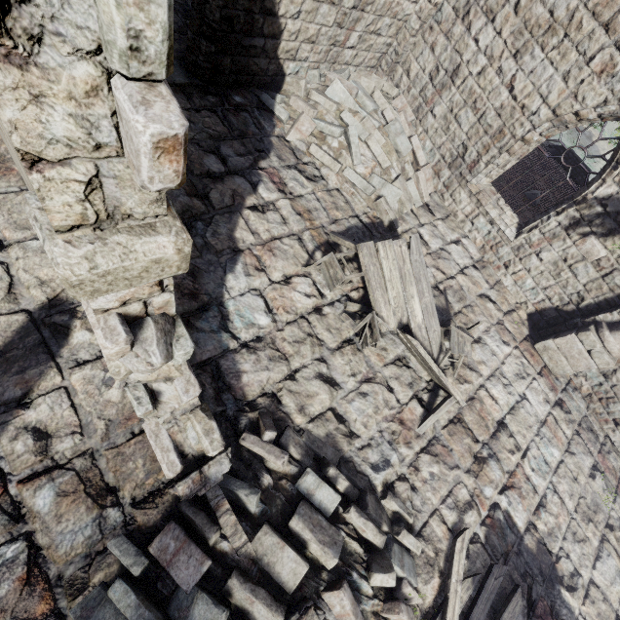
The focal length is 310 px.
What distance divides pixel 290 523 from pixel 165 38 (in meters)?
4.67

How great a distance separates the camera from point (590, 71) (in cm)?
641

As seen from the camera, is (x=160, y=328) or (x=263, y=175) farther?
(x=263, y=175)

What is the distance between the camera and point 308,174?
751 cm

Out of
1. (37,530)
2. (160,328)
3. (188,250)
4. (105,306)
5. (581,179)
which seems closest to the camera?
(188,250)

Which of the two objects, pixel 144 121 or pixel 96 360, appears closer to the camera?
pixel 144 121

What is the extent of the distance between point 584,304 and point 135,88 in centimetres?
1026

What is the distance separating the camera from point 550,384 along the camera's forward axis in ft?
27.2

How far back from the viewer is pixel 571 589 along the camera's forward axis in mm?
6078

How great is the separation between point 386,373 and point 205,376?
3460 mm

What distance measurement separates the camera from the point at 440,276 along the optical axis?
817 cm

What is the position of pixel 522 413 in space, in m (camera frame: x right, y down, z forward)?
(5.01, 2.45, 7.37)

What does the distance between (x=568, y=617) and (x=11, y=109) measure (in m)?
9.94

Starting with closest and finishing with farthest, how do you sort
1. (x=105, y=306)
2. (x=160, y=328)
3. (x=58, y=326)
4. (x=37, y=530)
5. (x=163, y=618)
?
(x=105, y=306)
(x=160, y=328)
(x=163, y=618)
(x=37, y=530)
(x=58, y=326)

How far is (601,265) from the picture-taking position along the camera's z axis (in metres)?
7.43

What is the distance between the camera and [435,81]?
28.3 feet

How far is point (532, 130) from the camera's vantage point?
742 cm

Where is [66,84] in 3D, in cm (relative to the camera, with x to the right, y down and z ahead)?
(-98, -91, 125)

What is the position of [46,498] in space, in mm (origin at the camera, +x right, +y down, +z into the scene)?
(-3020, 2160, 3583)

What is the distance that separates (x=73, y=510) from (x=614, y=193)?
36.3 feet

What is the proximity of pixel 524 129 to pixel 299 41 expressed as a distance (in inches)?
228

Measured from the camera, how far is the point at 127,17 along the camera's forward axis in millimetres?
1095

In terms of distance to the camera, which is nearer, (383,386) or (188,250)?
(188,250)
